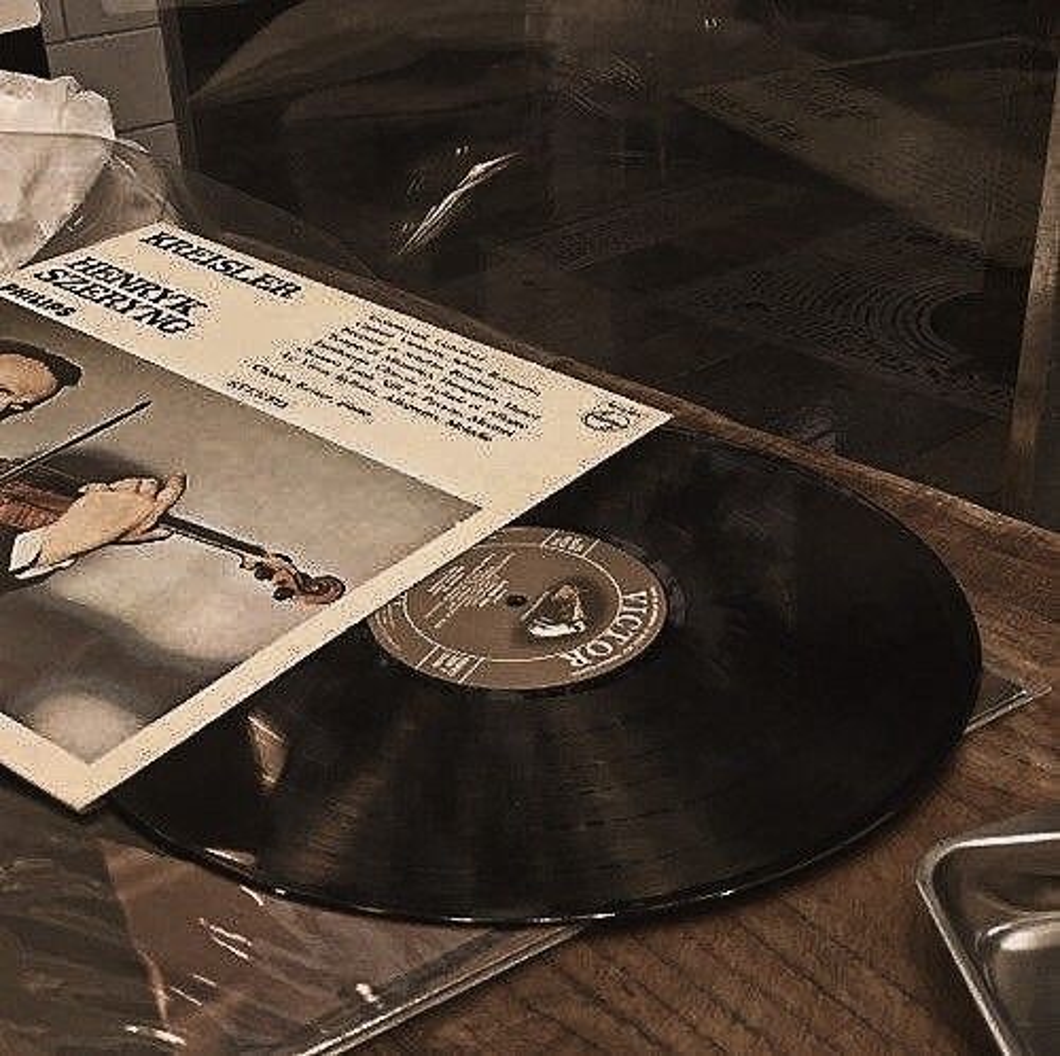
the black vinyl record at (607, 747) overall length	27 centimeters
the record label measured length	10 centimeters
the black vinyl record at (607, 747) camera range	79 centimeters
